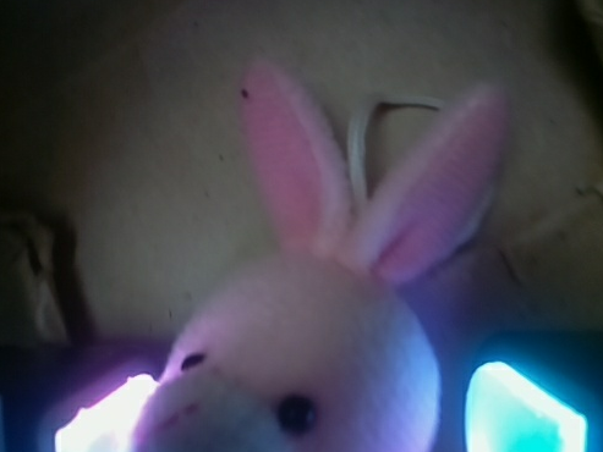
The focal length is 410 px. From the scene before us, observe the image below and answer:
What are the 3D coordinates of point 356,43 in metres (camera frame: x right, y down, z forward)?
(0.011, -0.036, 0.079)

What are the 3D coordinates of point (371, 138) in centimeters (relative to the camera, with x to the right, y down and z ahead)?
(1.3, -1.6, 7.3)

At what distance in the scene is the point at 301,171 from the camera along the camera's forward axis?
7.4cm

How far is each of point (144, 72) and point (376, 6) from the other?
0.161 feet

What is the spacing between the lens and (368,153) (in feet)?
0.240

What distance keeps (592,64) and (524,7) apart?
0.056 feet

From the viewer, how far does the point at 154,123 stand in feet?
0.261

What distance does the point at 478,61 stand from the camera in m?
0.076

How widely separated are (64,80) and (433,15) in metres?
0.078

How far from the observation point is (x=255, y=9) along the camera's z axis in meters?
0.082

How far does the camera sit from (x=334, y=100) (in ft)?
0.245

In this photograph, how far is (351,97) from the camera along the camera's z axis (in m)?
0.075

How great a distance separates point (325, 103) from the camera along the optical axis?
0.075 metres

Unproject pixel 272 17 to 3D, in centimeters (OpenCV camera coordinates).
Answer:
(-0.6, -4.3, 8.2)

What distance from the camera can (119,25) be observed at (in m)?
0.085

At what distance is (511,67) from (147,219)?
7.6 centimetres
